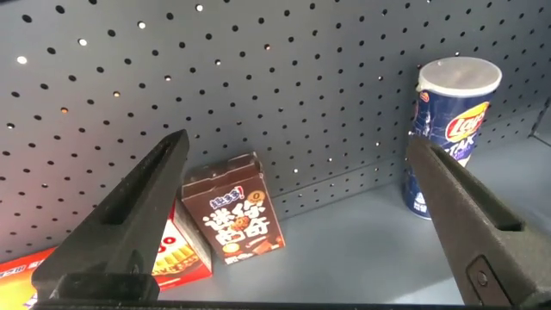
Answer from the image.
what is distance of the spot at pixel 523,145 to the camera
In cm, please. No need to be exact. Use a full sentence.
The distance from the camera to the spot at pixel 523,145 is 48 centimetres.
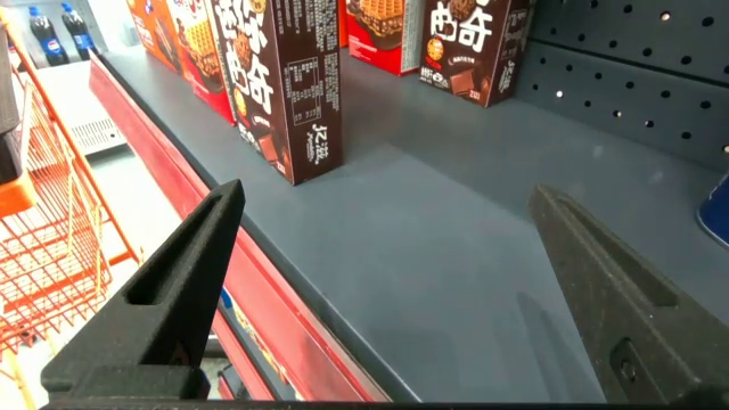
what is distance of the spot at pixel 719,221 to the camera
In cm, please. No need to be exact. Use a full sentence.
The distance from the camera to the spot at pixel 719,221 is 23 centimetres.
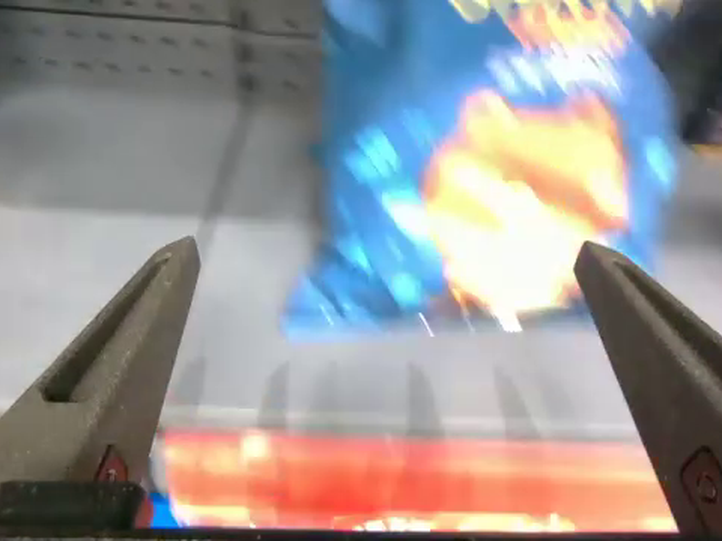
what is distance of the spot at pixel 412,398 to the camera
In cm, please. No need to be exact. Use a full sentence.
The distance from the camera to the spot at pixel 412,398 is 23 centimetres.
